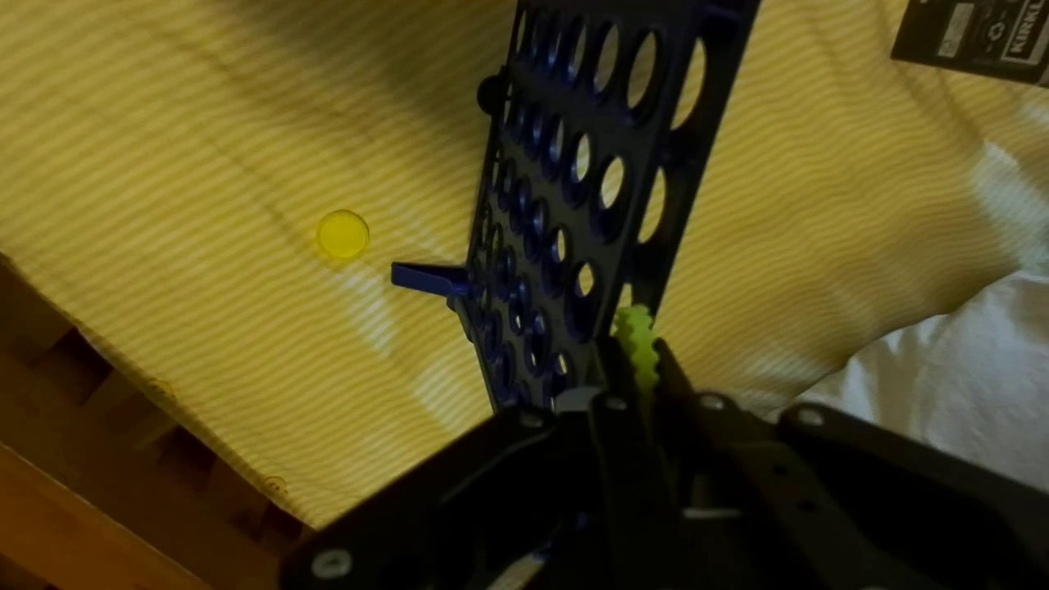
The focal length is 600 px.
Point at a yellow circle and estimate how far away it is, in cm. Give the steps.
Pixel: (344, 228)
Edges: (319, 223), (365, 246)
Size in the image = sqrt((365 - 319)^2 + (246 - 223)^2) = 51 px
Actual size ≈ 3.2 cm
Distance = focal length * actual size / size in the image = 600 * 3.2 / 51 = 37.6 cm
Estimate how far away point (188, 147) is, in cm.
35.0
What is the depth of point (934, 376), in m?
0.446
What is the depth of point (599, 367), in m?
0.155
